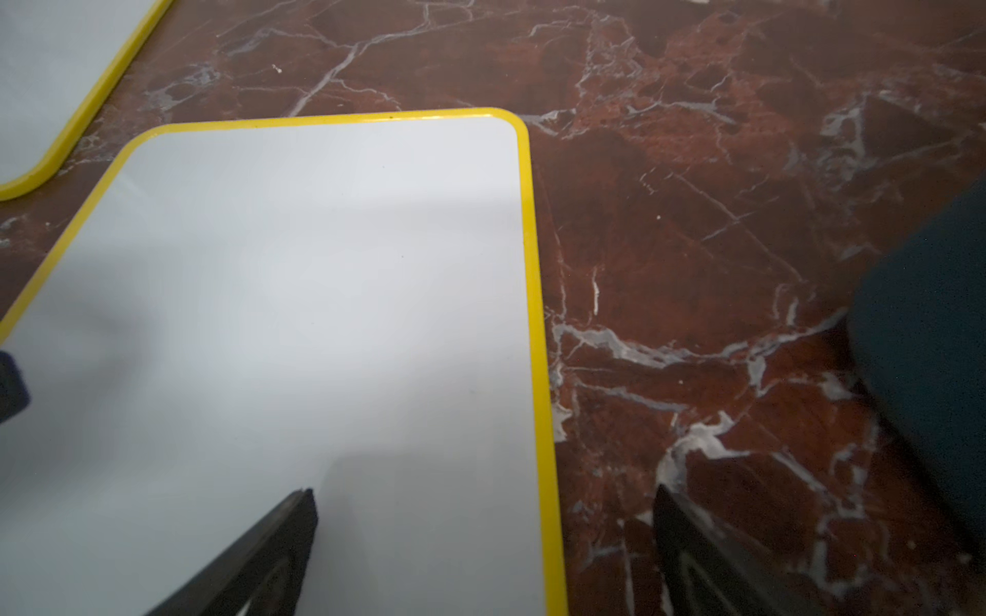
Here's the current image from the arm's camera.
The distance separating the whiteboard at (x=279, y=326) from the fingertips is 98 mm.
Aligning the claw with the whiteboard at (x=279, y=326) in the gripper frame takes 79 mm left and 23 mm up.
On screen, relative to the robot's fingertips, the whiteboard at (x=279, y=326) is higher.
